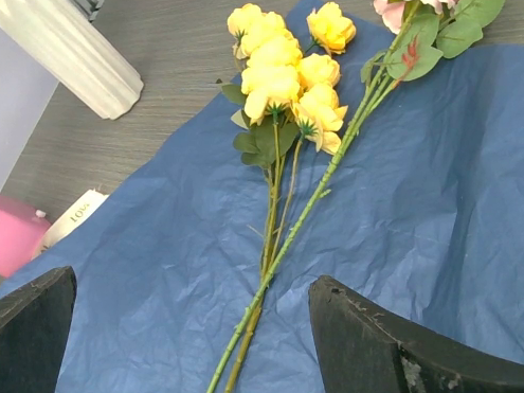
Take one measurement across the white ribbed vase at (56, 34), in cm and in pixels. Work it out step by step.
Actual span ≈ 7.9 cm
Edge pixels: (34, 57), (79, 11)
Span in pixels = √((79 − 34)² + (57 − 11)²) = 64 px
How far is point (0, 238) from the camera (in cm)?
56.9
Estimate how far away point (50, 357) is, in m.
0.127
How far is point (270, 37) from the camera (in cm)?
47.8
